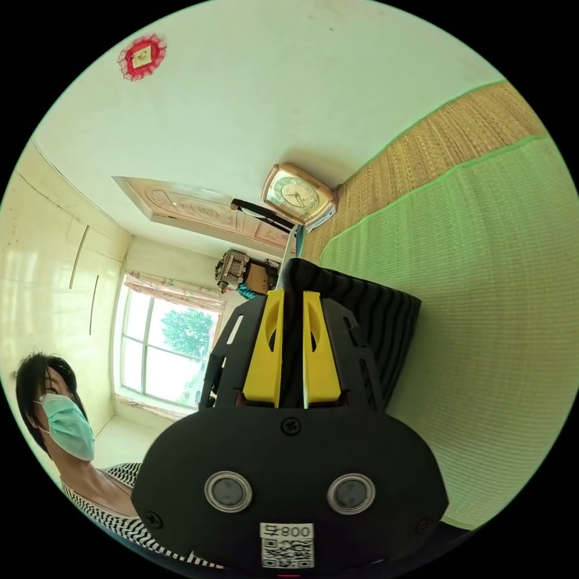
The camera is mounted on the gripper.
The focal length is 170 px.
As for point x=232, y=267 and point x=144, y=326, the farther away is point x=144, y=326.
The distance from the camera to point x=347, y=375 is 6 centimeters.
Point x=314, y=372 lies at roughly 7 centimeters from the camera.
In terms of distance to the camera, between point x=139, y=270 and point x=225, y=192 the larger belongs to point x=139, y=270.
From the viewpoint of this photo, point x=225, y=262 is 170 centimeters away.
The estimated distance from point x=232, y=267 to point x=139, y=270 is 162 centimeters.
